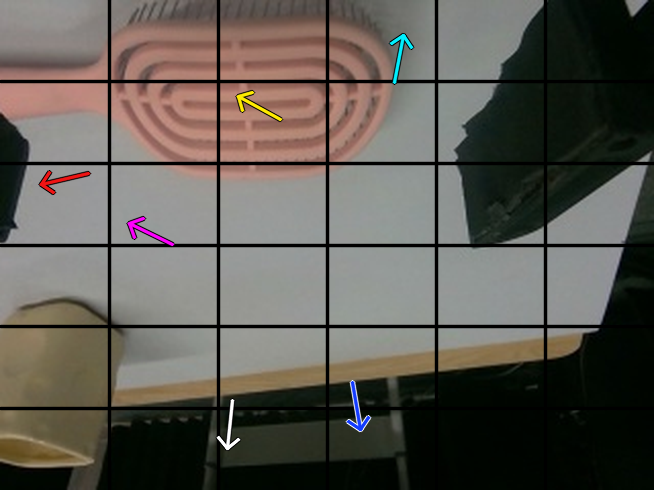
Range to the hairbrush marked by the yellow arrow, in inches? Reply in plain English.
6.9 inches.
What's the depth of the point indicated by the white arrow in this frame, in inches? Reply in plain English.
Around 68.6 inches.
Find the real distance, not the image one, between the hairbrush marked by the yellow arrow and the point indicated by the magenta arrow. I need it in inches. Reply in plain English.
Around 5.8 inches.
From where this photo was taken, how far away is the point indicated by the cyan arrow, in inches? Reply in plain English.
Estimated at 7.6 inches.
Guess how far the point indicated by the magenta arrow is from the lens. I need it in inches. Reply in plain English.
11.0 inches from the camera.
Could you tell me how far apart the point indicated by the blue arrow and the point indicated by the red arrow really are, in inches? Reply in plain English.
They're about 64.8 inches apart.
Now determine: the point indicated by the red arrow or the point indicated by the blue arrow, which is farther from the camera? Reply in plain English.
The farther one is the point indicated by the blue arrow.
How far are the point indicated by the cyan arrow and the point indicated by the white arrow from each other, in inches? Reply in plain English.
Somewhere around 72.6 inches.
